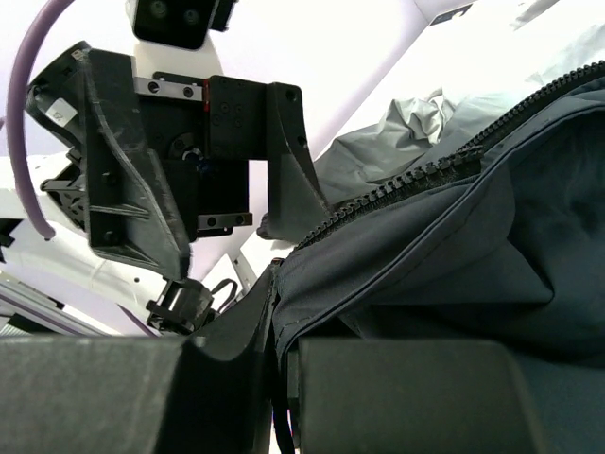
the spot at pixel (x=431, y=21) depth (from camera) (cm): 85.1
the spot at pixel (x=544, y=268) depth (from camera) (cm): 13.6
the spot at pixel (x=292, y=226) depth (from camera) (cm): 22.4
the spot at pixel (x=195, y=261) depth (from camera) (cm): 85.6
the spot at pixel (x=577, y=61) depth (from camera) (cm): 36.8
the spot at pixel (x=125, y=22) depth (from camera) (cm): 67.2
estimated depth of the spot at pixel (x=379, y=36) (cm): 85.9
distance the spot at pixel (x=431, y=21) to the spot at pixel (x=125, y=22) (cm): 65.9
